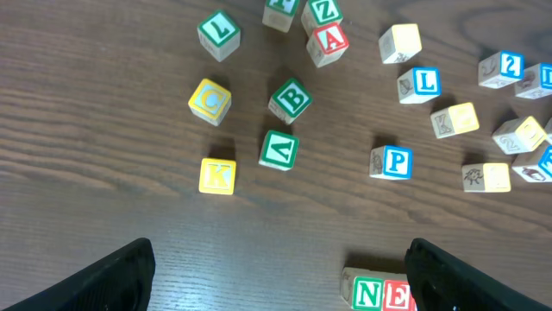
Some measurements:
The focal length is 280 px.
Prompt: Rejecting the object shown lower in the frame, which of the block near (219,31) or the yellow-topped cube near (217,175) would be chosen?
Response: the block

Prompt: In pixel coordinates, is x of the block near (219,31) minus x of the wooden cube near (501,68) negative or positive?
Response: negative

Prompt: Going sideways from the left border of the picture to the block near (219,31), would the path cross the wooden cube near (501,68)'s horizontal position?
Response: no

